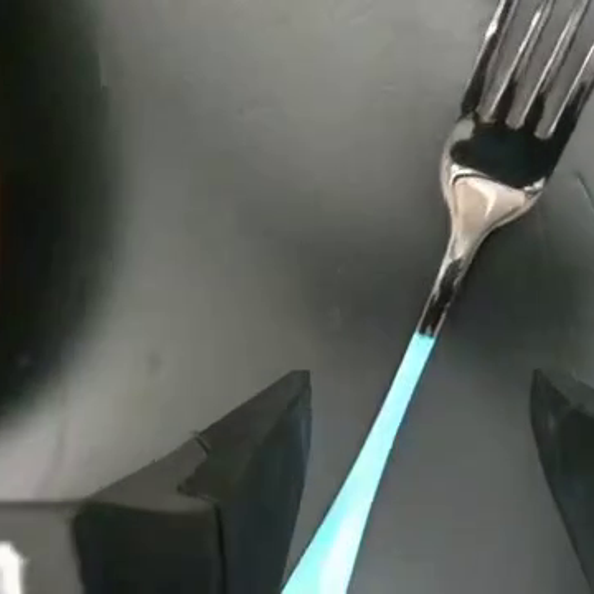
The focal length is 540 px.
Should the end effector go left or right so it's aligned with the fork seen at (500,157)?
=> Right
